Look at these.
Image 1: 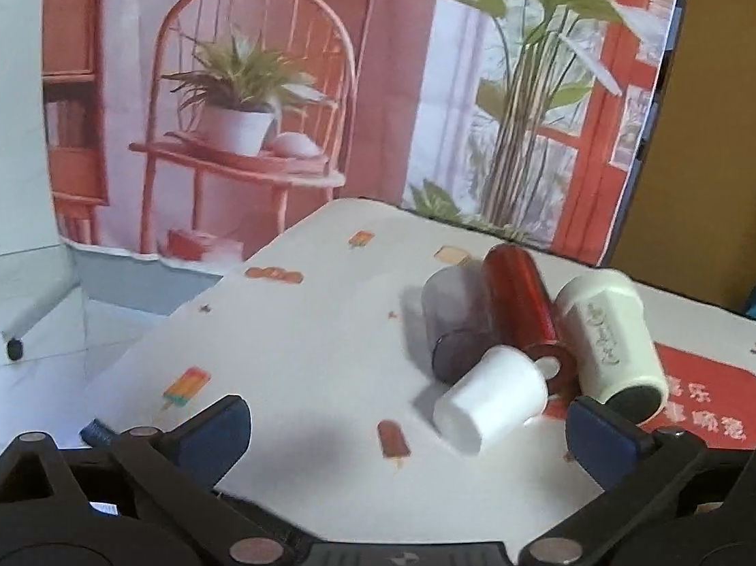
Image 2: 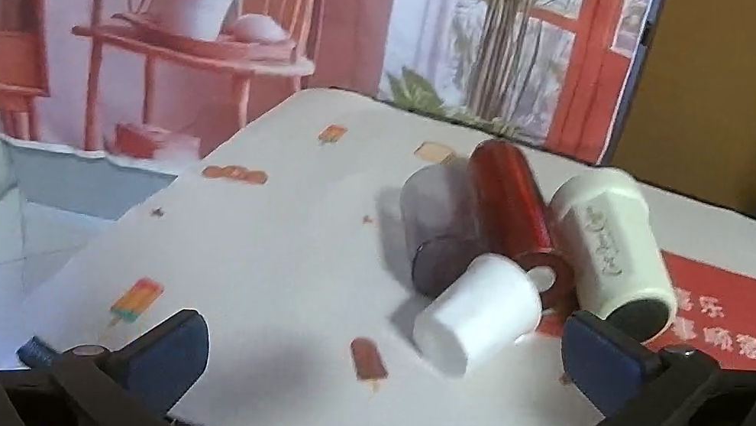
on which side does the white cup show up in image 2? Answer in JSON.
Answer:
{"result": "right"}
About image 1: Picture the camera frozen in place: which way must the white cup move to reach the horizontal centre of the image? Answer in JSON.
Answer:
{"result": "left"}
